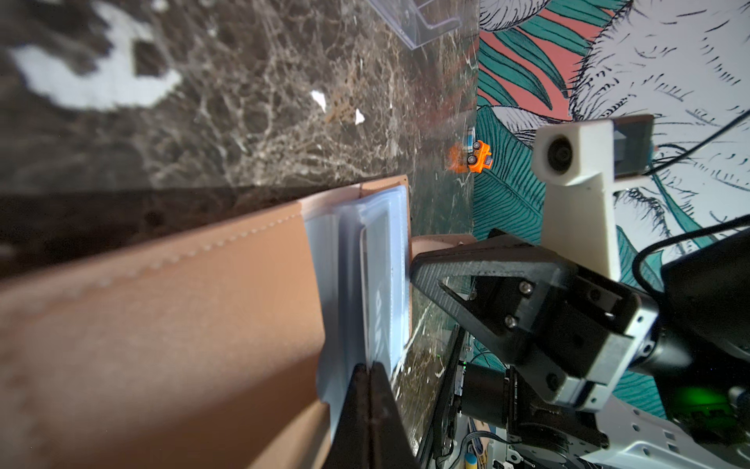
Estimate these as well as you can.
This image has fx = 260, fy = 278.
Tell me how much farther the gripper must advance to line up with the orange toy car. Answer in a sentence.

Along the tool axis, the orange toy car sits beyond the tool tip by 35.9 cm.

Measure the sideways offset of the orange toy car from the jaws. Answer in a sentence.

For the fingers to line up with the orange toy car, the hand should shift 17.9 cm to the right.

